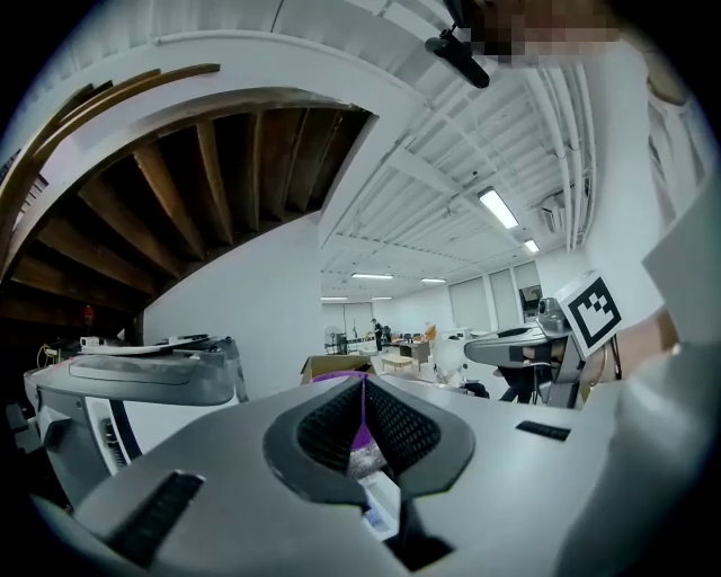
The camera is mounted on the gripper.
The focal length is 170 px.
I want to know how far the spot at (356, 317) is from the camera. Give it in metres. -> 5.18
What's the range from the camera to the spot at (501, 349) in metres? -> 0.16
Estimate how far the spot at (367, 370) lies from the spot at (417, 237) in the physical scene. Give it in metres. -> 2.61
